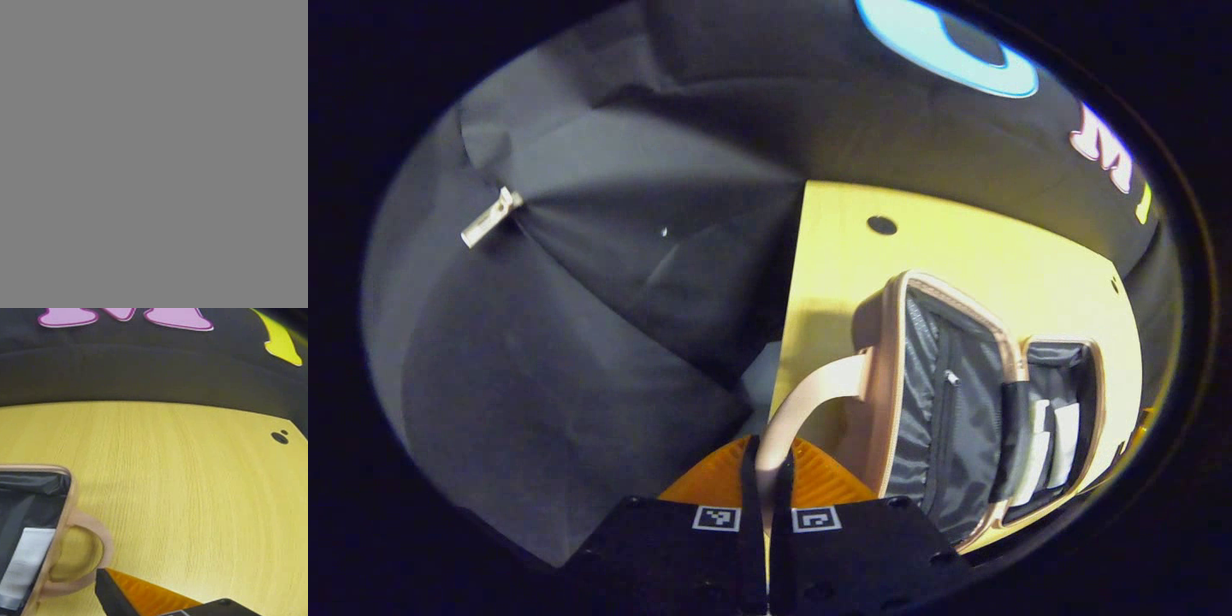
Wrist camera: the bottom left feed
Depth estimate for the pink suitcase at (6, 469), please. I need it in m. 0.297 m
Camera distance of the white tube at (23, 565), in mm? 231 mm
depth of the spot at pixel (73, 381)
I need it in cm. 53.8 cm
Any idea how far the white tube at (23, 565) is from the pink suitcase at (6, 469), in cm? 18.5 cm
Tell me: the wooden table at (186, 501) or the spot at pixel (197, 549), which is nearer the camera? The spot at pixel (197, 549)
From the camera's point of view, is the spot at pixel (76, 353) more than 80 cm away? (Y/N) N
